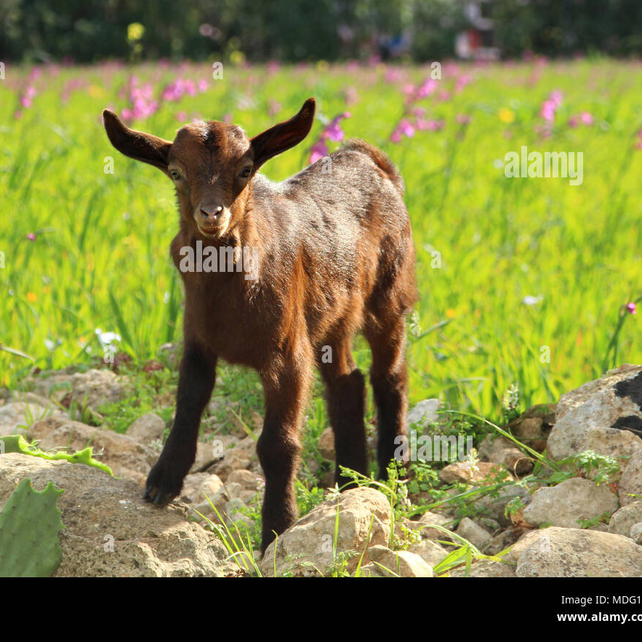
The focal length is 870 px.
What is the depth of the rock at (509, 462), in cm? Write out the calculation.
Endpoints: (496, 451), (531, 472)
True span ~ 17.8 cm
Span in pixels = sqrt((531 - 496)**2 + (472 - 451)**2) = 41 px
Distance = focal length * true span / span in pixels = 870 * 17.8 / 41 = 377.7 cm
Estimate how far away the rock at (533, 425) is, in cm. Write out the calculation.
Endpoints: (540, 404), (540, 452)
True span ~ 21.8 cm
Span in pixels = 452 - 404 = 48 px
Distance = focal length * true span / span in pixels = 870 * 21.8 / 48 = 395.1 cm
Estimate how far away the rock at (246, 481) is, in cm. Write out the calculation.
Endpoints: (228, 475), (263, 486)
True span ~ 16.1 cm
Span in pixels = sqrt((263 - 228)**2 + (486 - 475)**2) = 37 px
Distance = focal length * true span / span in pixels = 870 * 16.1 / 37 = 378.6 cm
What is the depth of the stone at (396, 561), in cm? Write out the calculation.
Endpoints: (368, 557), (433, 571)
True span ~ 21.3 cm
Span in pixels = sqrt((433 - 368)**2 + (571 - 557)**2) = 66 px
Distance = focal length * true span / span in pixels = 870 * 21.3 / 66 = 280.8 cm
